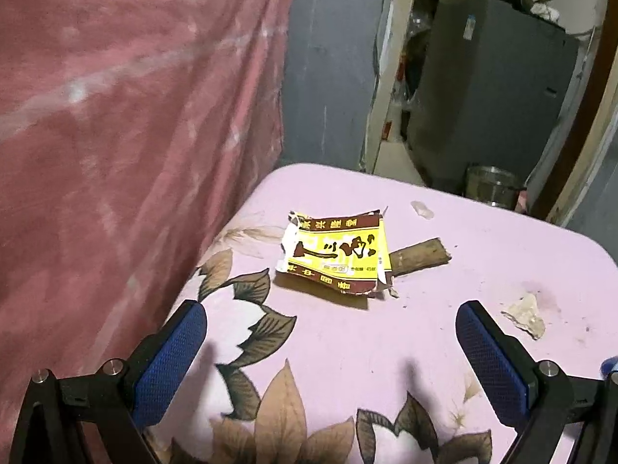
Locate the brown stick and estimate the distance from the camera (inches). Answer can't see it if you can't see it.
(420,255), 8.1 inches
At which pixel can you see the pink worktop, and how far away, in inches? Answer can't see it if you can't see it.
(498,260), 9.0 inches
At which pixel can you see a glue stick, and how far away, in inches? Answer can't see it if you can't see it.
can't see it
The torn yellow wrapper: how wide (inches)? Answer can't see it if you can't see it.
2.6
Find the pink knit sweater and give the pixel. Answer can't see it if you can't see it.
can't see it
